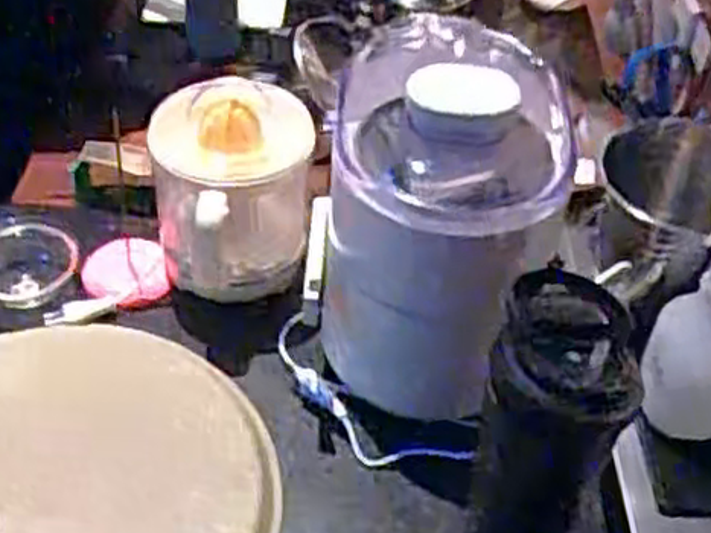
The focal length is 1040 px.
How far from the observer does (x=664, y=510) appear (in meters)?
0.830

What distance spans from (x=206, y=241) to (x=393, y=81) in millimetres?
215

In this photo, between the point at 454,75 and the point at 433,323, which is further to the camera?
the point at 433,323

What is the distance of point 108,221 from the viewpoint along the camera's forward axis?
104.6 cm

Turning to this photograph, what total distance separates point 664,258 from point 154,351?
422 millimetres

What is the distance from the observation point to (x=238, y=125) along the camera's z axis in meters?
0.849

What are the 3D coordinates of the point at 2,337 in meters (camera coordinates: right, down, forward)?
(-0.309, 0.063, 0.892)

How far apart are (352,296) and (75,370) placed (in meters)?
0.248

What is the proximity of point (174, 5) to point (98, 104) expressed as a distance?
199mm

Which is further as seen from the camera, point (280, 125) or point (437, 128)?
point (280, 125)

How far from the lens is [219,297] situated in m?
0.927

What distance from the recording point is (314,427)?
2.840ft

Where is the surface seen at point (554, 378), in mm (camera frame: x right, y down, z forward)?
(118, 66, 646)

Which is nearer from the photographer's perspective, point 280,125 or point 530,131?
point 530,131

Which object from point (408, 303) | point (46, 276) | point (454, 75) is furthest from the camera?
point (46, 276)

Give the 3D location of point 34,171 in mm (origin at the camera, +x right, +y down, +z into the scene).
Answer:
(-362, -106, 1142)

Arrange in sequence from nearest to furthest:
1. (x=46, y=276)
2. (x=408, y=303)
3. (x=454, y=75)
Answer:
1. (x=454, y=75)
2. (x=408, y=303)
3. (x=46, y=276)

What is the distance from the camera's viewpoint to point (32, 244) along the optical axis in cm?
96.6

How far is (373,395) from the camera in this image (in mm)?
880

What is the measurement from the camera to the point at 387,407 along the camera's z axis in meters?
0.877

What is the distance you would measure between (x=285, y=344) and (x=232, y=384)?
6.5cm

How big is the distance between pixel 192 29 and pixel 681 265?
98.4 centimetres

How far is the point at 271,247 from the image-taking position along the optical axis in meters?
0.899
